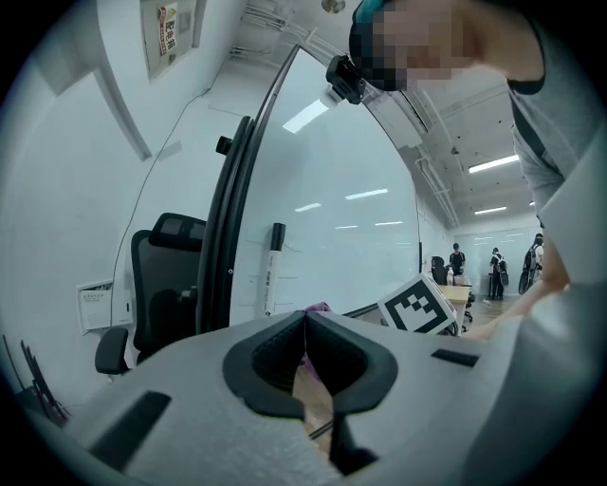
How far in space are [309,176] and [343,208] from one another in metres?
0.111

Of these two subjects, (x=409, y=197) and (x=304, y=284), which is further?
(x=409, y=197)

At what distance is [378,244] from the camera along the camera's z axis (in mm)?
421

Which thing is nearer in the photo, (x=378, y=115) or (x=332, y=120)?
(x=332, y=120)

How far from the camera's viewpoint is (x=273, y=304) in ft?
0.590

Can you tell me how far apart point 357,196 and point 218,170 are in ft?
3.303

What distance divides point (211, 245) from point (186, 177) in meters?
1.024

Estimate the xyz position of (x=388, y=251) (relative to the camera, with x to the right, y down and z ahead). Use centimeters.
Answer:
(31.5, 4.6, 47.1)

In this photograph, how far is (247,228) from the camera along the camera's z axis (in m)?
0.180

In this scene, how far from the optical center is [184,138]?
752 millimetres

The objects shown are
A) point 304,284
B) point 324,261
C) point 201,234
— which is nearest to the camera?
point 304,284

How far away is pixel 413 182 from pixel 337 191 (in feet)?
3.743

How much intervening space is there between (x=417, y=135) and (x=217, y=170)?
2.625m

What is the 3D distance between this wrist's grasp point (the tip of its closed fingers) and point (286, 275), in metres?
0.106

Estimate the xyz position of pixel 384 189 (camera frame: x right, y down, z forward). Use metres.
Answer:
(0.323, -0.190, 0.495)

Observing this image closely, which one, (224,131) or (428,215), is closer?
(224,131)

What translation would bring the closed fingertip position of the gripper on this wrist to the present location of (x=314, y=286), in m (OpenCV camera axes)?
(0.015, 0.032, 0.136)

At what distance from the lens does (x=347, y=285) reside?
0.307 m

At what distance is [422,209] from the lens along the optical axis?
2.746 metres

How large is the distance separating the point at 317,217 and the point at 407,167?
1164mm

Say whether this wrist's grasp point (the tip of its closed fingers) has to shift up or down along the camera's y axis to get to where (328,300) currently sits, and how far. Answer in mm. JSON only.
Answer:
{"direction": "down", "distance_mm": 69}

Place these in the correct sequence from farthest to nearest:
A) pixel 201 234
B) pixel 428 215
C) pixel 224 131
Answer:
pixel 428 215 → pixel 224 131 → pixel 201 234

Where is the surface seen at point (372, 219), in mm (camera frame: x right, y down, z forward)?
(212, -56, 402)

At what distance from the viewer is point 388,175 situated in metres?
0.550

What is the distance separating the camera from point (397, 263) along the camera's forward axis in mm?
542

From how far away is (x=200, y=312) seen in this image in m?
0.129

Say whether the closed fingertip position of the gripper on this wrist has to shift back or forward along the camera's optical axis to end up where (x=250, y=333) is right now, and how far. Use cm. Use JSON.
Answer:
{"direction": "back", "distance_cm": 4.5}
